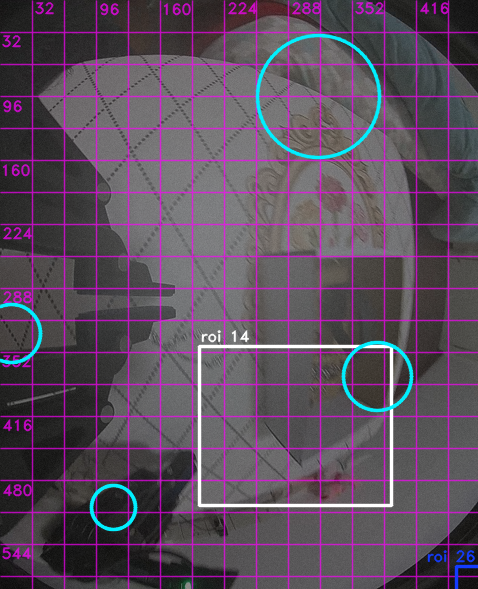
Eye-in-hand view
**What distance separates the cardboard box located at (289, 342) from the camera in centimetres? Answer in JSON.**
{"estimate_cm": 16.0}

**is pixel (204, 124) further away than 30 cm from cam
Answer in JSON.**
{"estimate": false}

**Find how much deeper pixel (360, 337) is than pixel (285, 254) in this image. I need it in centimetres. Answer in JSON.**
{"estimate_cm": 2.3}

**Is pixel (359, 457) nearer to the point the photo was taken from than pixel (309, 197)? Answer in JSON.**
{"estimate": false}

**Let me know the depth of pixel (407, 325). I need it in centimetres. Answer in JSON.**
{"estimate_cm": 29.9}

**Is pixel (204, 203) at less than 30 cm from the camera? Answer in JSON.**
{"estimate": true}

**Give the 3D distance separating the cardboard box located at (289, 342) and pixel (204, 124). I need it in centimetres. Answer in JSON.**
{"estimate_cm": 19.8}

